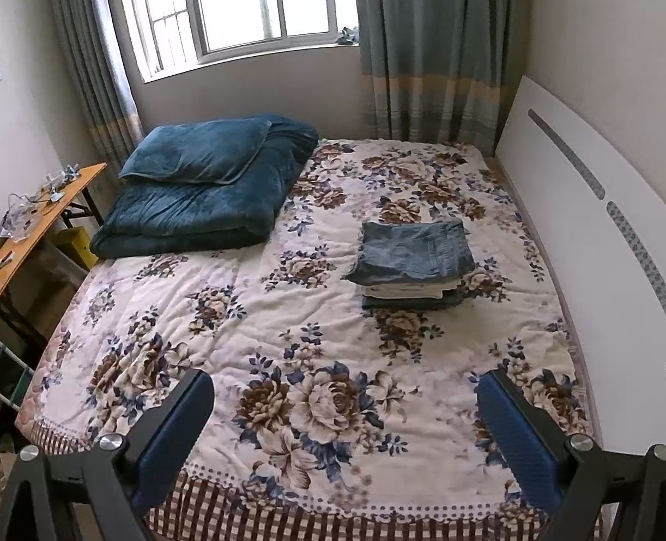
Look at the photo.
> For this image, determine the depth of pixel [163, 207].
Somewhere near 1134 mm.
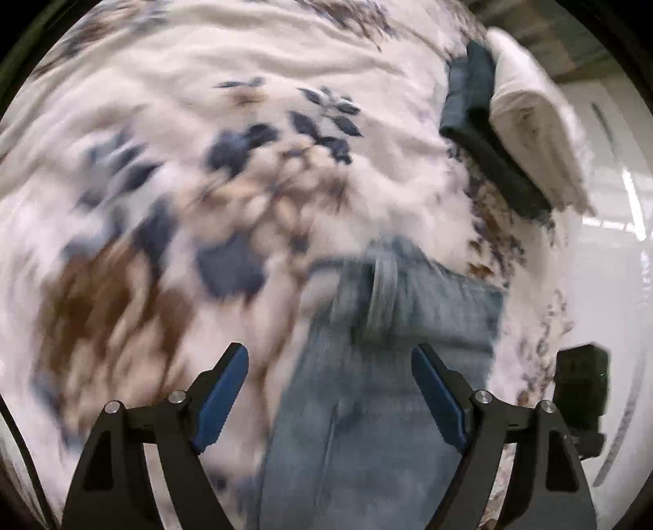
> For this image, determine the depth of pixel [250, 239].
Somewhere near 149 mm.
